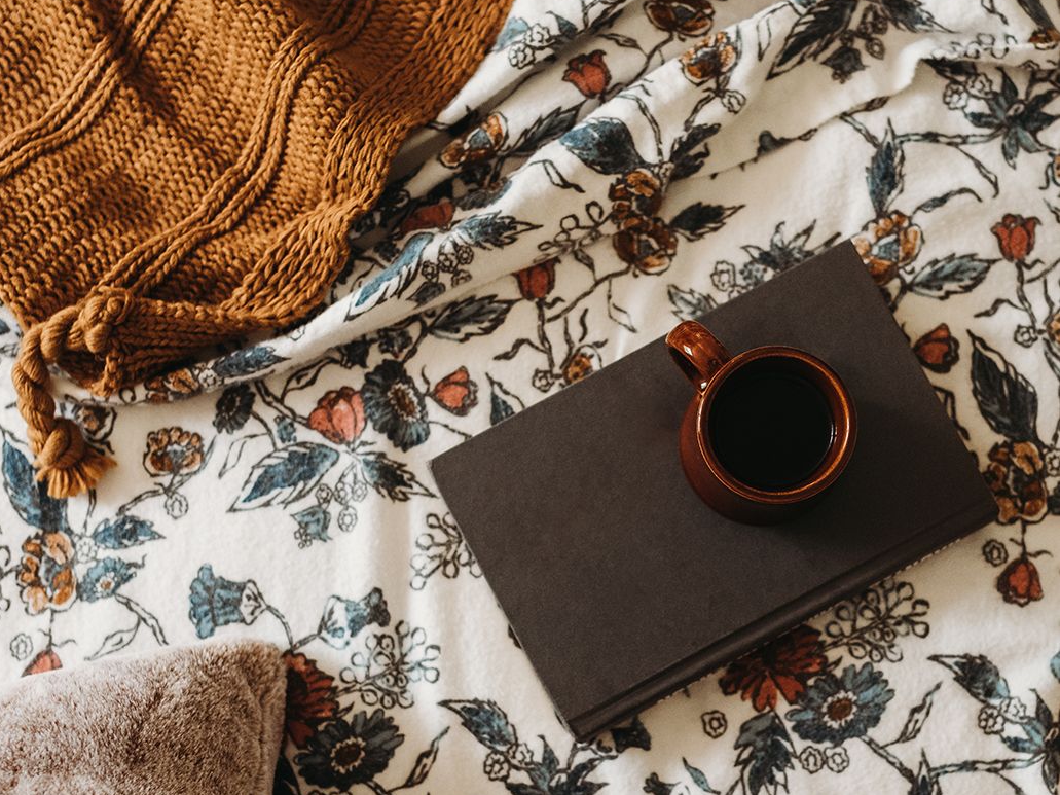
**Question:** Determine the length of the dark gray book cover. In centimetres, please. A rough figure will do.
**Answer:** Somewhere around 23cm.

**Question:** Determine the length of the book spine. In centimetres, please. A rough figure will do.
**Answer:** Somewhere around 22cm.

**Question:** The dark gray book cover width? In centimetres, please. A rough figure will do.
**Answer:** My estimate is 15cm.

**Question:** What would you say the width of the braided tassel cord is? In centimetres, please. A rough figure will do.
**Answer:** Something like 2cm.

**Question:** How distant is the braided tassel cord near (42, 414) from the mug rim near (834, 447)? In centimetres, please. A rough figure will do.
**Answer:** Approximately 37cm.

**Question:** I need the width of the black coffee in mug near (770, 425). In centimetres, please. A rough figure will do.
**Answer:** 6cm wide.

